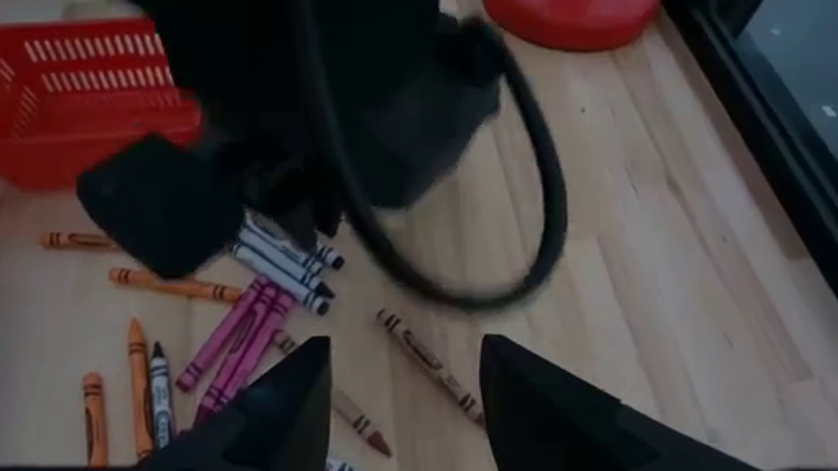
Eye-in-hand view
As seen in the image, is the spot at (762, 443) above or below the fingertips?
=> below
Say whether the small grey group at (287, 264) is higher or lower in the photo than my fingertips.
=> higher
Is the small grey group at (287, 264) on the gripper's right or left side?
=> left
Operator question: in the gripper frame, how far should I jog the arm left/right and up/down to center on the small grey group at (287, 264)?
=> left 54 mm, down 58 mm
